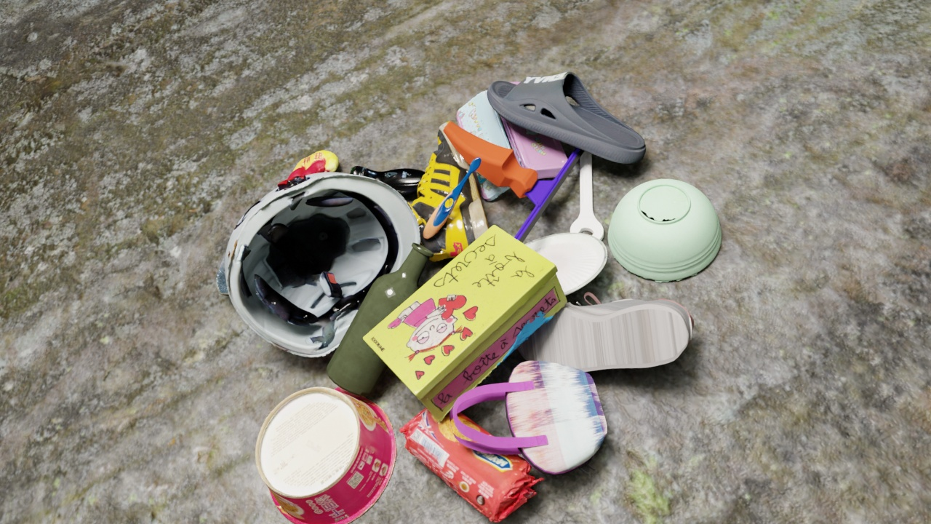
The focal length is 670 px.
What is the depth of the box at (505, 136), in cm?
107.3
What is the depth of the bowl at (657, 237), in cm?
89.7
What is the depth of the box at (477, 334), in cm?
80.5
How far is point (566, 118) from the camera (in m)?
0.955
